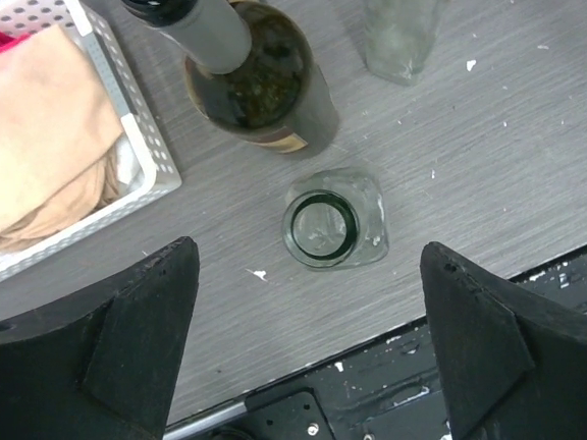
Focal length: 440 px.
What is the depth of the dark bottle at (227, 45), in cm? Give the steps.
Real span ~ 5.9 cm
Opposite edges: (186, 75), (277, 10)
Span in pixels = sqrt((277 - 186)**2 + (75 - 10)**2) = 112 px
Depth = focal length * real span / span in pixels = 440 * 5.9 / 112 = 23.2 cm
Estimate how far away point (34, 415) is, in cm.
6.4
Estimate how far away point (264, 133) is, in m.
0.252
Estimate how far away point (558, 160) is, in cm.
39.4
